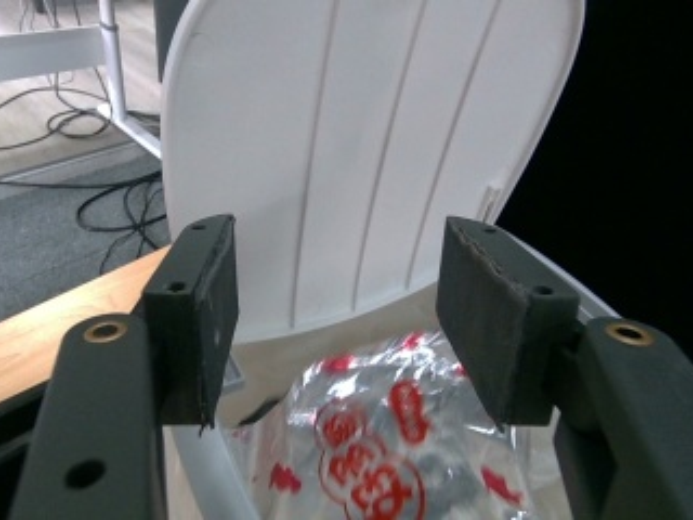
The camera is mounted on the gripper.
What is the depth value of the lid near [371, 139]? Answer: about 0.167 metres
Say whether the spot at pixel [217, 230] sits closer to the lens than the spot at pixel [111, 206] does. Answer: yes
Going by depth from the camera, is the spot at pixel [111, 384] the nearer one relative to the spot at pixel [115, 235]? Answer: yes
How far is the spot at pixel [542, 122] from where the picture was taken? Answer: about 0.209 metres
